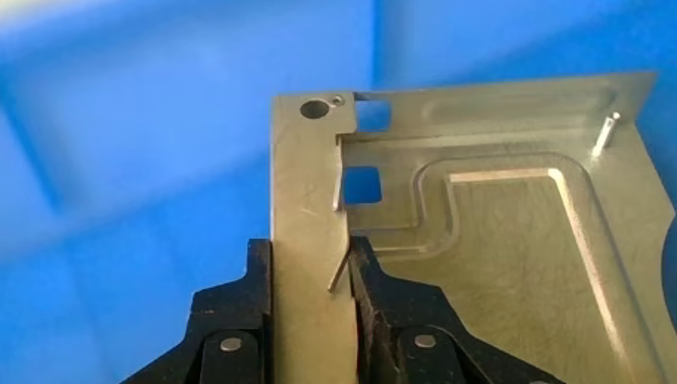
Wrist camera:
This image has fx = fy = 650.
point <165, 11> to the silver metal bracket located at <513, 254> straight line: 120 millimetres
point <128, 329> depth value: 185 millimetres
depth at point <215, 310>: 130 millimetres
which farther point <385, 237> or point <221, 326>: Point <385, 237>
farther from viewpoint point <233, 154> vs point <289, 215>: Point <233, 154>
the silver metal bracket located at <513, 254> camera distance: 193 millimetres
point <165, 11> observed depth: 176 millimetres
